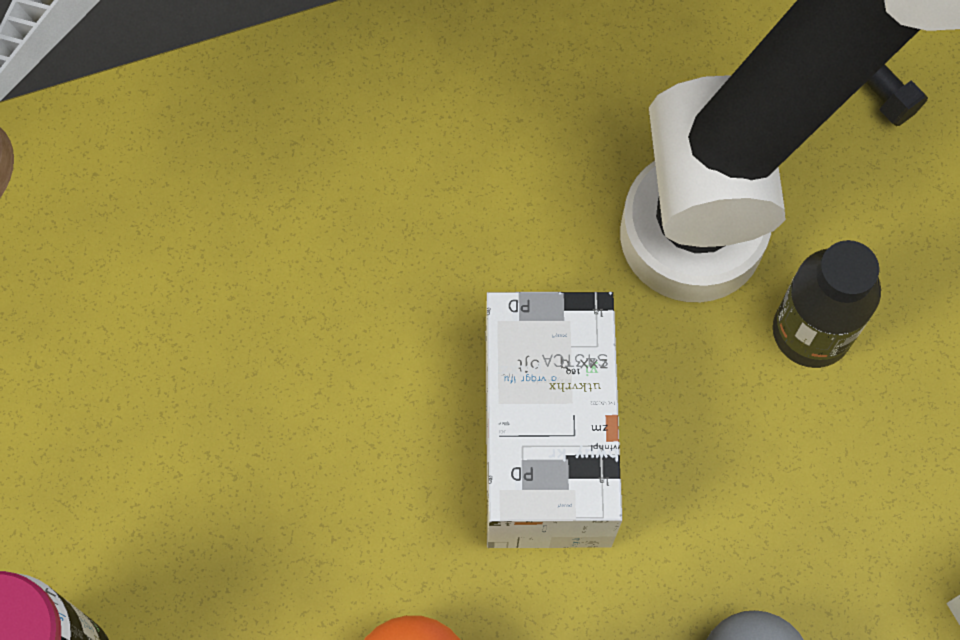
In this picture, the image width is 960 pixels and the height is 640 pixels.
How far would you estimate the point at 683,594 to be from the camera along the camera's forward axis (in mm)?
884

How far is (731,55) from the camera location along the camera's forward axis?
996 millimetres

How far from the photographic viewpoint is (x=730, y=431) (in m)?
0.92

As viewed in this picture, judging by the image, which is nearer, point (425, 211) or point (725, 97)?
point (725, 97)

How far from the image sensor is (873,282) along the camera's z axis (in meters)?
0.84

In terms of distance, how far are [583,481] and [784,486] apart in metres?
0.14

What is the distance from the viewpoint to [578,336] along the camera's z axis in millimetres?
862

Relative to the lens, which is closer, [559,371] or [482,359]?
[559,371]

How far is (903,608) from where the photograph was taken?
0.88m

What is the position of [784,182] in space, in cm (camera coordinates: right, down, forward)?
(18.0, -8.1, 96.8)

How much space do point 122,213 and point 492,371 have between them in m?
0.26

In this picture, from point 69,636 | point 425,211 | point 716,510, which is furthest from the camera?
point 425,211

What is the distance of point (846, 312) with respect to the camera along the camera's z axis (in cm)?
85.8

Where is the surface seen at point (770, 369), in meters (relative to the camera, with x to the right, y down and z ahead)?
(0.165, 0.028, 0.928)

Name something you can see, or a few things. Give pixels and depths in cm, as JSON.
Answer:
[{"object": "bottle", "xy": [828, 304], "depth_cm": 85.7}]

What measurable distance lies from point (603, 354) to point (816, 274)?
0.12 metres

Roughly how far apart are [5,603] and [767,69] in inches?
16.84

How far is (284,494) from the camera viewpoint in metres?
0.90
